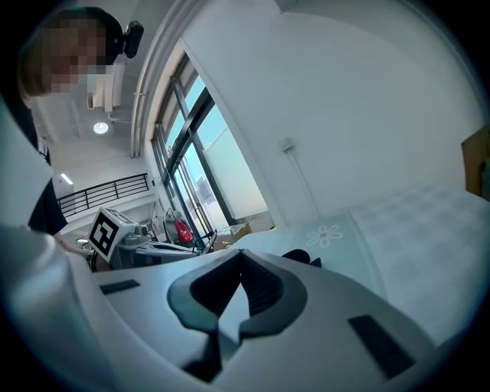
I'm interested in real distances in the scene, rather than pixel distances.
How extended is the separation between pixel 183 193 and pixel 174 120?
193.1 centimetres

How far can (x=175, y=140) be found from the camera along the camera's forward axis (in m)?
2.091

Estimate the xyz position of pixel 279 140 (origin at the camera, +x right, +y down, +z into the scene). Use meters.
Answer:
(0.253, -0.388, 0.778)

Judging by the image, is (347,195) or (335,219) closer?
(335,219)

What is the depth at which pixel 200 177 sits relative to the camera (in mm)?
2023

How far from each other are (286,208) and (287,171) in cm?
28.5

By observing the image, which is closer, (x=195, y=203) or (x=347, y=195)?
(x=347, y=195)

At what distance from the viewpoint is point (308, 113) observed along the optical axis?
23.81 inches

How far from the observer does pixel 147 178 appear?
145.25 inches

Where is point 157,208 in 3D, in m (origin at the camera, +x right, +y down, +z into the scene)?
(-3.253, 0.546, 3.689)

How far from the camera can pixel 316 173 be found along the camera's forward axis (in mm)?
691

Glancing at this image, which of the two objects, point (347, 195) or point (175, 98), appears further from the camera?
point (175, 98)

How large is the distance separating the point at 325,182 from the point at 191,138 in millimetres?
2026

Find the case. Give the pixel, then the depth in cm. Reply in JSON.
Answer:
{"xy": [300, 258], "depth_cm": 31.4}

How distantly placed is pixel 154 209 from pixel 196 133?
3.770 meters

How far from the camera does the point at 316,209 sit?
0.747 metres

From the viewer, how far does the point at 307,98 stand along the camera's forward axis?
22.54 inches

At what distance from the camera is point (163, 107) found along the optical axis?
2.478 metres
